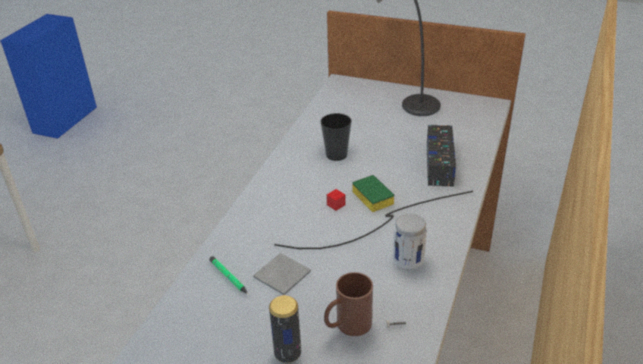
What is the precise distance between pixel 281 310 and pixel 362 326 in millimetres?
191

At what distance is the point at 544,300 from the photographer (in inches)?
74.15

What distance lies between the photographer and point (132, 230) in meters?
2.525

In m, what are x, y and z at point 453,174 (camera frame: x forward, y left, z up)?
(1.641, -0.328, 0.020)

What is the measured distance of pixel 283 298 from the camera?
119.4 cm

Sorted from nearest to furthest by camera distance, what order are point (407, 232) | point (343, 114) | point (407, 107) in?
1. point (407, 232)
2. point (343, 114)
3. point (407, 107)

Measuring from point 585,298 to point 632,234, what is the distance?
1704 millimetres

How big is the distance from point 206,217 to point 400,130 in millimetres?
1008

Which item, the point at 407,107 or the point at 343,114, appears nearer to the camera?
the point at 343,114

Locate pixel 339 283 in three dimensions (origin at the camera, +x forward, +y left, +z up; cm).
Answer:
(127.3, -3.4, -19.6)

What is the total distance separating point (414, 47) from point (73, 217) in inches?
58.94

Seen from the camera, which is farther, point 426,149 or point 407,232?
point 426,149

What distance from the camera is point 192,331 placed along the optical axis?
4.307 feet

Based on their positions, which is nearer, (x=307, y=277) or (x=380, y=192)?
(x=307, y=277)

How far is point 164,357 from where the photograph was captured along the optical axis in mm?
1262

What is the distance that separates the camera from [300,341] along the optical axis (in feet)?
4.059

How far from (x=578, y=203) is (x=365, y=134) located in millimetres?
682

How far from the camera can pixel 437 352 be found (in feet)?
4.111

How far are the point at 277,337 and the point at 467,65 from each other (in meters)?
1.138

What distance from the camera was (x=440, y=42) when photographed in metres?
1.977

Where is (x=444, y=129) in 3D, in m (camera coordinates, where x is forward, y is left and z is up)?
(1.763, -0.330, 0.141)

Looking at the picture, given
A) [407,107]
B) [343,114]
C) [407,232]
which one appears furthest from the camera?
[407,107]

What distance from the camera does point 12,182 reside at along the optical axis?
7.419 feet
